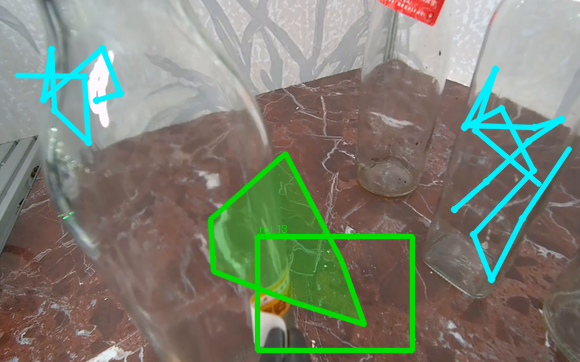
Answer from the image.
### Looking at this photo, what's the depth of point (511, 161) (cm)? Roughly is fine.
17

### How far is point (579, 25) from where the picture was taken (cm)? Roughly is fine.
13

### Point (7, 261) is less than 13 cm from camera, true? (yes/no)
no

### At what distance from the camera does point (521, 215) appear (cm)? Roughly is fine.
18

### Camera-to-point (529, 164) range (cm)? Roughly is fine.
16

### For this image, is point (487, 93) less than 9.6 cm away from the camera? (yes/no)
no

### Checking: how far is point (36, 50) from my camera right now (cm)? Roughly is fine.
46

